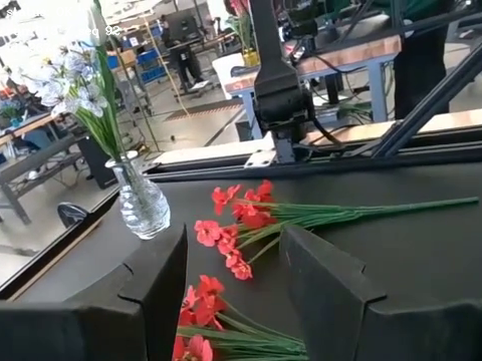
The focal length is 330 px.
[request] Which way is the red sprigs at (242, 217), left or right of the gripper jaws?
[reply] right
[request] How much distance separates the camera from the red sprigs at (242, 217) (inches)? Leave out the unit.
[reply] 16.5
